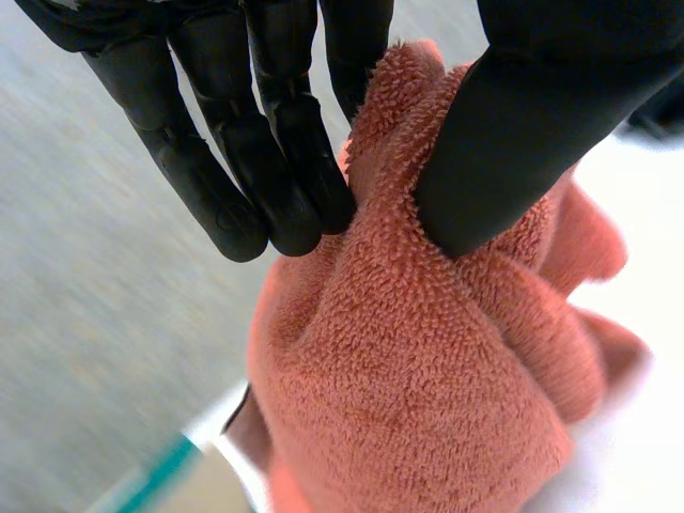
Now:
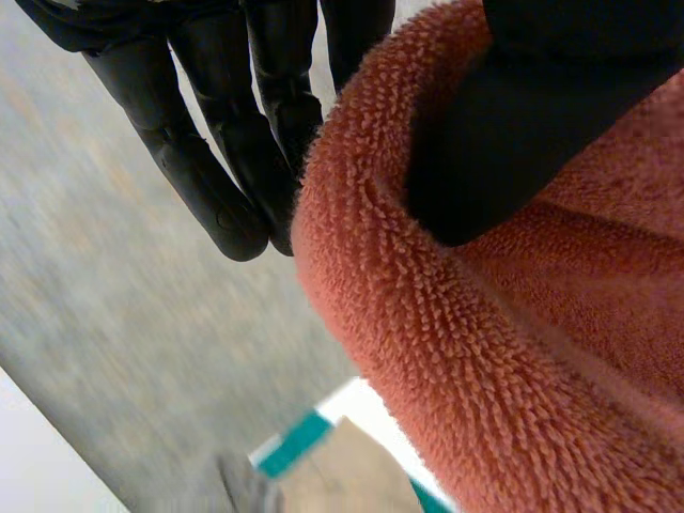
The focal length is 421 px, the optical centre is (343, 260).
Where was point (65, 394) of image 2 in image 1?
out of view
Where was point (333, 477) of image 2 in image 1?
out of view
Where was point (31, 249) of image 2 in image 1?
out of view
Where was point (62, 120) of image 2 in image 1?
out of view
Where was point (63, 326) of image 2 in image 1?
out of view
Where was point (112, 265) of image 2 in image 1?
out of view
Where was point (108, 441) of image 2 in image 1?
out of view
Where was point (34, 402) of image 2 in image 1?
out of view
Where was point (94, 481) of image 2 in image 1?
out of view
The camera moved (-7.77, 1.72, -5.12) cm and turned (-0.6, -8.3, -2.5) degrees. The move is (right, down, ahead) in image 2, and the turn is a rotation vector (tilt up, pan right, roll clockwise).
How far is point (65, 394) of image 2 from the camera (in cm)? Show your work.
Same point in image 1: out of view, so can't triangulate
Depth by eye: about 57.9 cm
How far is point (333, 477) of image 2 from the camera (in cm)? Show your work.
Same point in image 1: out of view, so can't triangulate
Depth by eye: about 46.0 cm
